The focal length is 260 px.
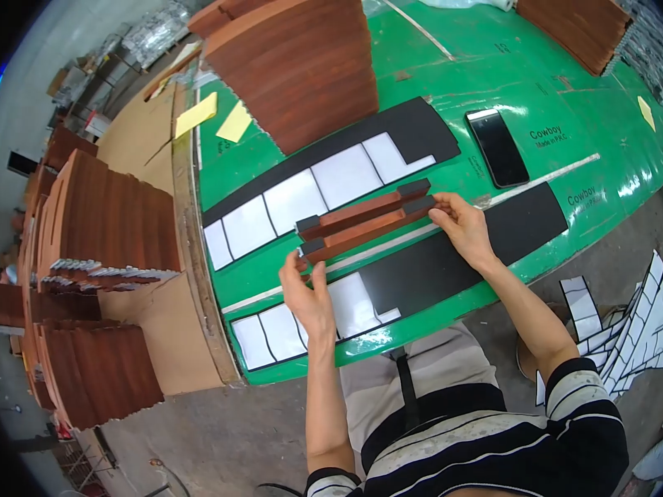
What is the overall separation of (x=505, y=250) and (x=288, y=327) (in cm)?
37.7

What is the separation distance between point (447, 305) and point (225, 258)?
0.389 meters

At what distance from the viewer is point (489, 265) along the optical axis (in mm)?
285

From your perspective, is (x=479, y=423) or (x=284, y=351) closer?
(x=479, y=423)

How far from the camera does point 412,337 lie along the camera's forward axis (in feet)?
1.178

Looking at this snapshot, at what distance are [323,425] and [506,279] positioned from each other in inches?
12.64

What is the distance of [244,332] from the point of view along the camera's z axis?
0.423 metres

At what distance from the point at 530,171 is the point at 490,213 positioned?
0.423 ft

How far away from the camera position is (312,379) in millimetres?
320

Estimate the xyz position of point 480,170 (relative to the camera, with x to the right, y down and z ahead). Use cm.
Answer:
(25.4, -13.5, 36.7)

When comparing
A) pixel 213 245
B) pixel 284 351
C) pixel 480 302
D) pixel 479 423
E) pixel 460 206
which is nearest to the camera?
pixel 479 423

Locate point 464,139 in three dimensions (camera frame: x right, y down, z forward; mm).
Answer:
(233, -197, 378)

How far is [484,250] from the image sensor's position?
29.0cm

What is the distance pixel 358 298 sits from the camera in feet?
1.277

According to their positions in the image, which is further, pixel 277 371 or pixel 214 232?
pixel 214 232

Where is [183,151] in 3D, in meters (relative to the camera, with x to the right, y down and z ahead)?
(-0.391, -0.250, 0.548)

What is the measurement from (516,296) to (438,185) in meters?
0.210

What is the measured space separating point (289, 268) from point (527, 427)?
1.157ft

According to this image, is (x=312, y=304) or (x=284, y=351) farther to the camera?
(x=284, y=351)

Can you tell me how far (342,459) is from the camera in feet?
0.854

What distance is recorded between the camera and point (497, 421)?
0.190 m

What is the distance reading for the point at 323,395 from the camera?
0.996ft

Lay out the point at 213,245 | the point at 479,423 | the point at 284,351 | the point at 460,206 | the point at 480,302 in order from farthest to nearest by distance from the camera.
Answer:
1. the point at 213,245
2. the point at 284,351
3. the point at 480,302
4. the point at 460,206
5. the point at 479,423
